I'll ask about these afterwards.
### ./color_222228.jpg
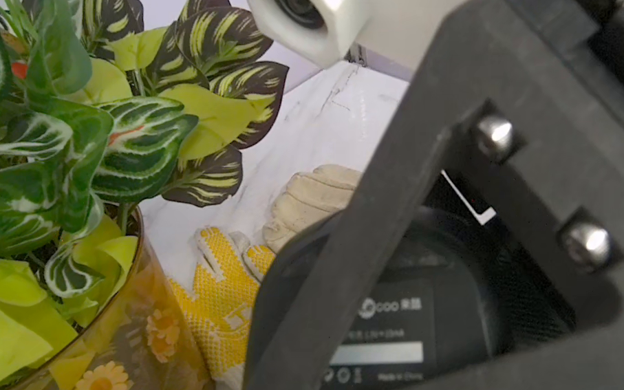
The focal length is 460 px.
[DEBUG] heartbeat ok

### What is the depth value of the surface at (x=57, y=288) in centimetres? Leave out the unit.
19.3

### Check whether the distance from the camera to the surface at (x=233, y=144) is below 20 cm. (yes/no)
no

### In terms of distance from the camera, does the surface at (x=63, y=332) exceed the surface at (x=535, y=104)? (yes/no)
yes

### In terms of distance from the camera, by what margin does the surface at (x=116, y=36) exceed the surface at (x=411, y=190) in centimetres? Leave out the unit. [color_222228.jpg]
20.3

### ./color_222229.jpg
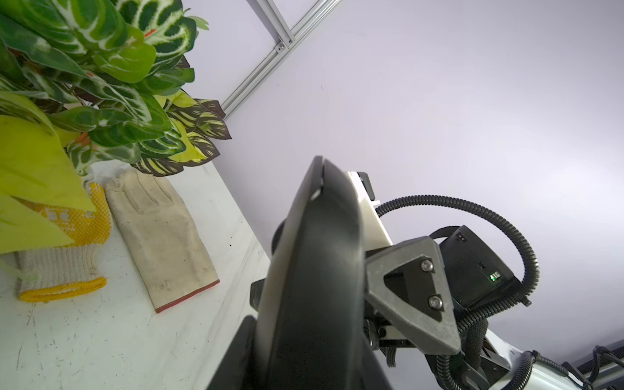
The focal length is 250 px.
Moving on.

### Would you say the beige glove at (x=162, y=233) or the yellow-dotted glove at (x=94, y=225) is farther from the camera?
beige glove

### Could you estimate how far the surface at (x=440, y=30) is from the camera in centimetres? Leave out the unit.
61.7

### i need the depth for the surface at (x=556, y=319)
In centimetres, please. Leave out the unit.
58.7

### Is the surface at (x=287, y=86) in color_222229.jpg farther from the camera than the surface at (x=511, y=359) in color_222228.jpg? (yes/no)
yes

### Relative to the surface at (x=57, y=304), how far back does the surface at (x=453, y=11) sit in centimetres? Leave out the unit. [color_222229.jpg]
34.4

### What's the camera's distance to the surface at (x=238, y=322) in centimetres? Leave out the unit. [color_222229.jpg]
46.6

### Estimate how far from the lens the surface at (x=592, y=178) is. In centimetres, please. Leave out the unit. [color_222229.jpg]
55.7

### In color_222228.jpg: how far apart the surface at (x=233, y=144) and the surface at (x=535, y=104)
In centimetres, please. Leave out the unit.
19.9

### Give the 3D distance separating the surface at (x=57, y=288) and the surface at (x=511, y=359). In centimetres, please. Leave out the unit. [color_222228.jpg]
17.9

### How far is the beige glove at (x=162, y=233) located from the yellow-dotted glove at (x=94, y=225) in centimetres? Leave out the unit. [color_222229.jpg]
9.6

